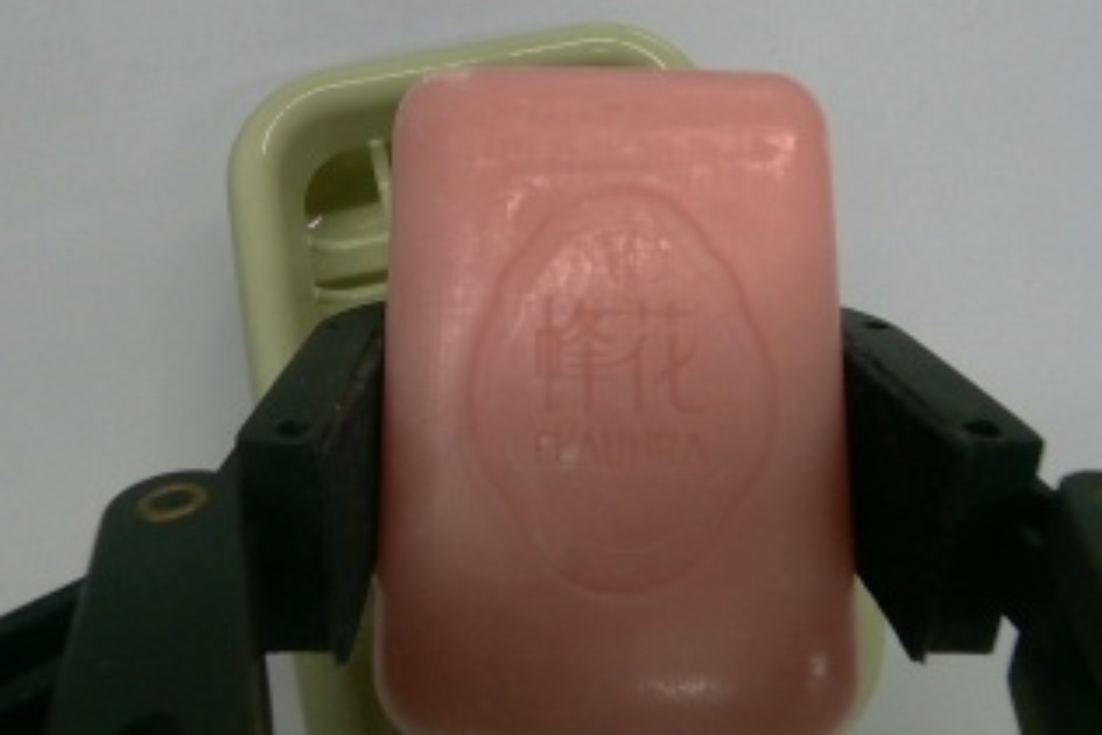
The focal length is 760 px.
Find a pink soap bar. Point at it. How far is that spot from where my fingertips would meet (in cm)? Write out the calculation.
Where the fingertips would meet: at (582, 365), depth ≈ 11.4 cm
Pink soap bar: at (617, 533), depth ≈ 7.8 cm
Ahead = object depth − fingertip depth = 7.8 − 11.4 = -3.6 cm
Right of the fingertips ≈ 0.1 cm
Down from the fingertips ≈ 1.5 cm
Distance = √(ahead² + right² + down²) = √((-3.6)² + 0.1² + 1.5²) = 3.9 cm
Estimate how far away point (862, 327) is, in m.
0.09
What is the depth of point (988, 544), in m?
0.07
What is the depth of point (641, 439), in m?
0.08
